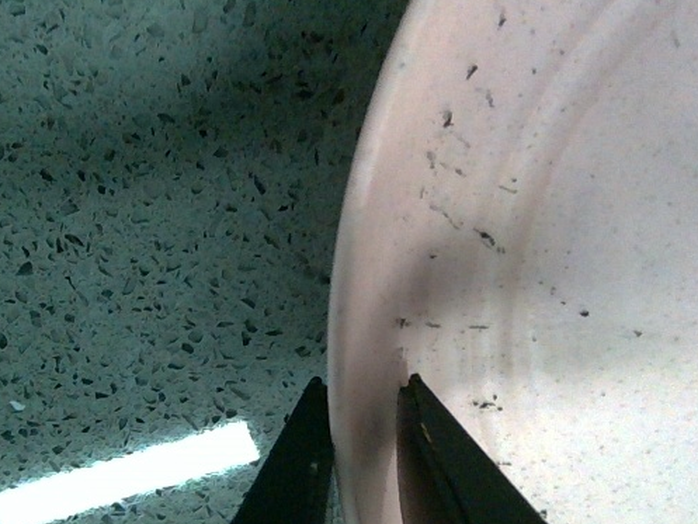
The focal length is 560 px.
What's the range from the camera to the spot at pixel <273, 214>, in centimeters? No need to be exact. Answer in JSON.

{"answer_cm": 10}

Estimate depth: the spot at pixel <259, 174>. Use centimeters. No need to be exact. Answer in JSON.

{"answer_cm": 10}

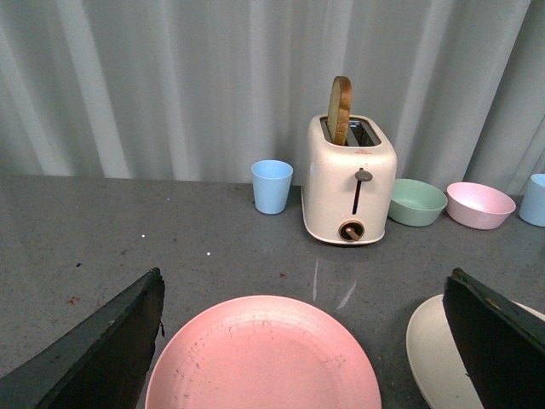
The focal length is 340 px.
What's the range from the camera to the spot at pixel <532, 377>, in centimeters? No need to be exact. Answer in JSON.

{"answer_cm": 7}

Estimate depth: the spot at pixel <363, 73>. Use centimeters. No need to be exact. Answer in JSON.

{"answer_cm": 65}

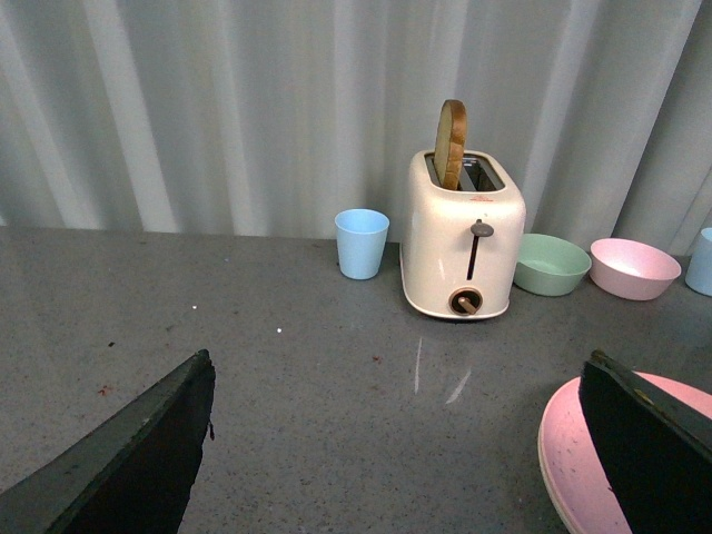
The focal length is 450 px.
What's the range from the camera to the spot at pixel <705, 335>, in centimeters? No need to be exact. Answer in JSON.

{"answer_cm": 56}

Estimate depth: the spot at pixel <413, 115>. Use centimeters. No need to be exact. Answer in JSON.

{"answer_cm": 66}

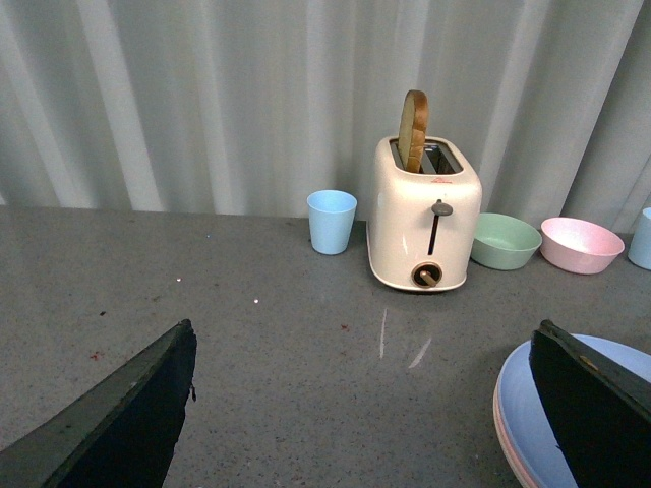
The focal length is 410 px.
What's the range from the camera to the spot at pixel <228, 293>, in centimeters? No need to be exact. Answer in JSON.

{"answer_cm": 56}

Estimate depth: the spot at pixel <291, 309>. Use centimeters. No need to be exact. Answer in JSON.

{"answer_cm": 54}

